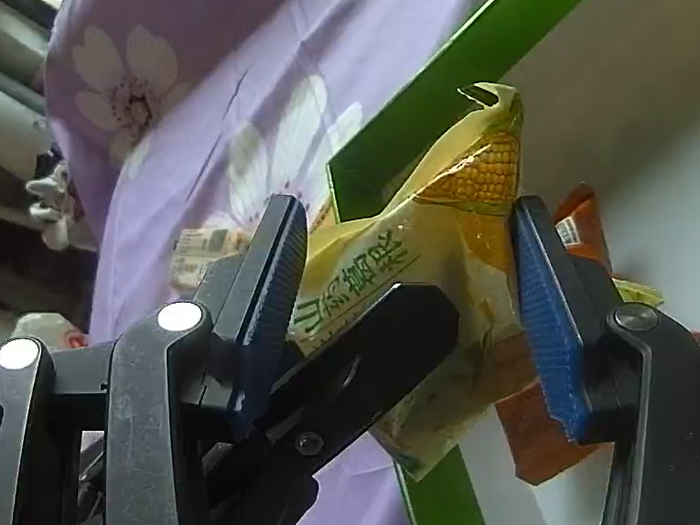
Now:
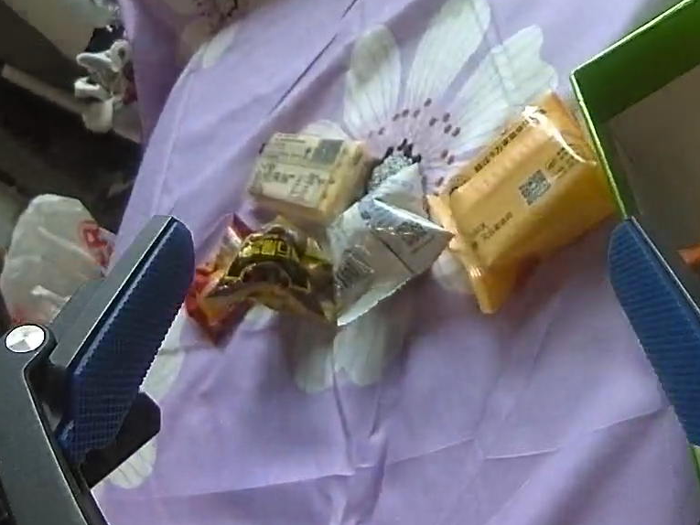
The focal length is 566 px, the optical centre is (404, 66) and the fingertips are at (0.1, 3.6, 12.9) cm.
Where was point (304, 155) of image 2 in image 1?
[202, 246]
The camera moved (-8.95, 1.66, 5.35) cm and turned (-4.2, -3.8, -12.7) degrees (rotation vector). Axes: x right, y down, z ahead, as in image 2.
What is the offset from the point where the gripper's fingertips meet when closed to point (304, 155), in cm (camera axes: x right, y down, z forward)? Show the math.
Match in image 1: (202, 246)
Lens distortion: too large to triangulate
Depth by eye ≈ 38.6 cm
Right of the camera ≈ -6.9 cm
Down from the camera ≈ 6.2 cm
From the fingertips = (right, down, depth) - fingertips = (-6.9, 6.2, 38.6) - (0.1, 3.6, 12.9) = (-7.0, 2.6, 25.7) cm
If I closed now, would that point be between the fingertips? no
